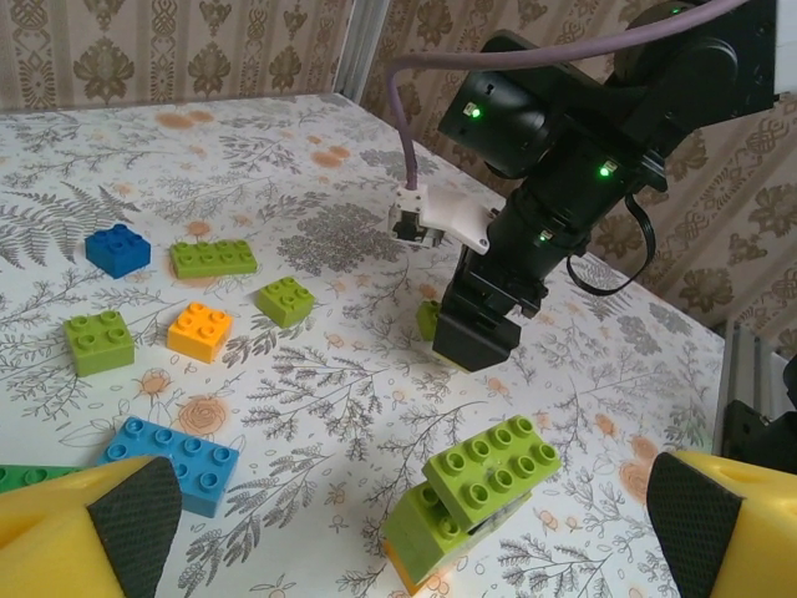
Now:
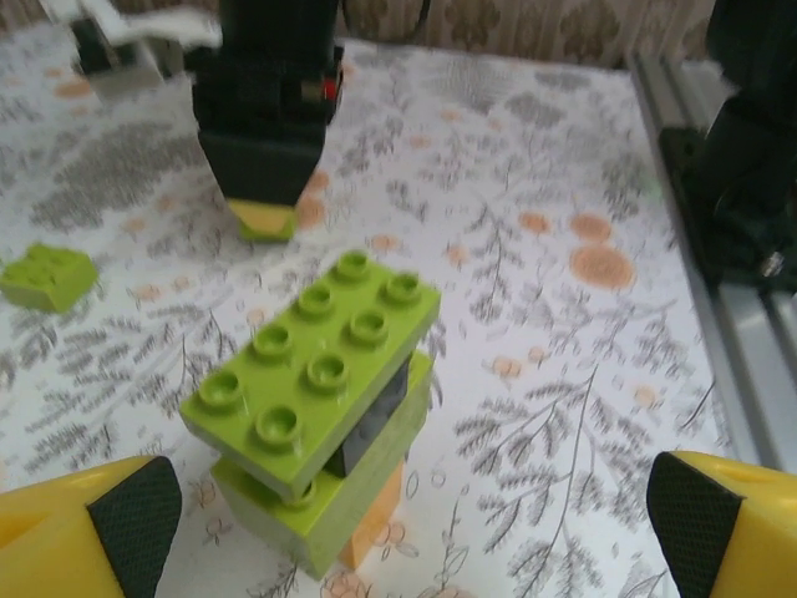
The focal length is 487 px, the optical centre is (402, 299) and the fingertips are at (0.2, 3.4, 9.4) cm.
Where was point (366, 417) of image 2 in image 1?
[501, 511]
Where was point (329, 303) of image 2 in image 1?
[509, 442]
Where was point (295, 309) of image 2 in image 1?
[489, 435]
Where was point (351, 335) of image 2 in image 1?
[515, 465]
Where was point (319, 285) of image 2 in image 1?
[505, 429]
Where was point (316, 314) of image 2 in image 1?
[502, 445]
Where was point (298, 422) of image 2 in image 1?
[487, 498]
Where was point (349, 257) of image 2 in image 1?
[523, 420]
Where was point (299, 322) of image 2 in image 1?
[490, 444]
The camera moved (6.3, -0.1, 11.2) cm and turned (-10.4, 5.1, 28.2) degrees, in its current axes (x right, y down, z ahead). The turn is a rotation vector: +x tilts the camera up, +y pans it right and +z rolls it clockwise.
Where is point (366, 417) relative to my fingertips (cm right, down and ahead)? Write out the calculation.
Same point in image 1: (501, 511)
Lens distortion: small
Without the rotation = (501, 511) rotated by (10.4, -5.1, -28.2) degrees = (516, 357)
Parallax in x = 516 - 366 = 150 px
Pixels from centre = 516 - 402 = 114 px
Depth = (focal length * move right - pixels from centre * move ahead) / parallax = (487 * 6.3 - 114 * 11.2) / 150 = (3068.1 - 1276.8) / 150 = 1791.3 / 150 = 11.9 cm
Right of the camera = (x - centre x) * depth / focal length = (366 - 402) * 11.9 / 487 = -0.9 cm
Down from the camera = (y - centre y) * depth / focal length = (417 - 299) * 11.9 / 487 = 2.9 cm
Offset = (right, down, depth) - fingertips = (-0.9, 2.9, 11.9) - (0.2, 3.4, 9.4) = (-1.1, -0.5, 2.5) cm
Would closing now pinch that exact spot? no
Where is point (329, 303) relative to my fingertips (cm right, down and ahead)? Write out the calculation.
Same point in image 1: (509, 442)
Lens distortion: small
Without the rotation = (509, 442) rotated by (10.4, -5.1, -28.2) degrees = (495, 298)
Parallax in x = 495 - 329 = 166 px
Pixels from centre = 495 - 402 = 93 px
Depth = (focal length * move right - pixels from centre * move ahead) / parallax = (487 * 6.3 - 93 * 11.2) / 166 = (3068.1 - 1041.6) / 166 = 2026.5 / 166 = 12.2 cm
Right of the camera = (x - centre x) * depth / focal length = (329 - 402) * 12.2 / 487 = -1.8 cm
Down from the camera = (y - centre y) * depth / focal length = (303 - 299) * 12.2 / 487 = 0.1 cm
Offset = (right, down, depth) - fingertips = (-1.8, 0.1, 12.2) - (0.2, 3.4, 9.4) = (-2.0, -3.3, 2.8) cm
Would closing now pinch that exact spot? no
